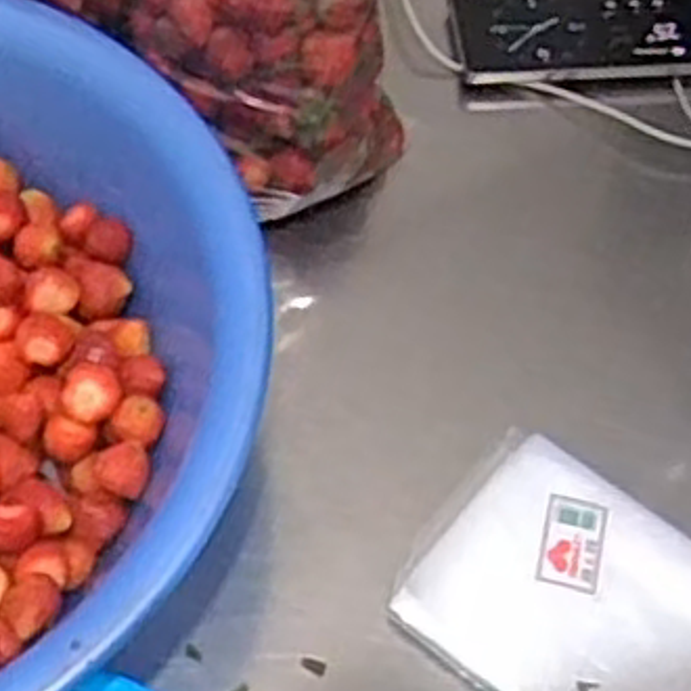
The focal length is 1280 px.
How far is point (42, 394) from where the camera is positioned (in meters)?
0.61

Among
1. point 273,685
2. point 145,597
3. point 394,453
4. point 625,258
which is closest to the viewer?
point 145,597

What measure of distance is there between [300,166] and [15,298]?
0.16m

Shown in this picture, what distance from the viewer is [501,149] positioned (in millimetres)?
789

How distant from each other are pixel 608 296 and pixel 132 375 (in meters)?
0.29

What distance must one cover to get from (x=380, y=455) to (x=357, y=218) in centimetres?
16.2

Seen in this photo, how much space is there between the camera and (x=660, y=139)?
2.588ft

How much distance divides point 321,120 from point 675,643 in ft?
1.03

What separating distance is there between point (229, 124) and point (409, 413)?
0.18 meters

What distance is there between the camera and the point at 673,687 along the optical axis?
580 millimetres

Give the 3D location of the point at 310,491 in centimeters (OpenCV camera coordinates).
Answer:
(-1.7, 7.3, 65.0)

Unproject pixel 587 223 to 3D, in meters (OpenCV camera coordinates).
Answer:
(0.147, -0.074, 0.772)

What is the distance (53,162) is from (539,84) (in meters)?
0.32

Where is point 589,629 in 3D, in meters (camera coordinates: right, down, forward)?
(0.114, 0.132, 0.598)

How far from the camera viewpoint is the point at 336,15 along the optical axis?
2.085 feet

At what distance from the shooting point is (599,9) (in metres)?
0.83

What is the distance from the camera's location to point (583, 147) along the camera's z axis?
2.597ft

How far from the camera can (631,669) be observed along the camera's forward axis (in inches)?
23.11

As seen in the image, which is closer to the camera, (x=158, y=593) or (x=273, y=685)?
(x=158, y=593)

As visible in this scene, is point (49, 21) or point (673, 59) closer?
point (49, 21)

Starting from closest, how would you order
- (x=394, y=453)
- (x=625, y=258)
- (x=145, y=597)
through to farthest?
(x=145, y=597) → (x=394, y=453) → (x=625, y=258)

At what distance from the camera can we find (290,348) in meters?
0.71

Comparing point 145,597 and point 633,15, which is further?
point 633,15
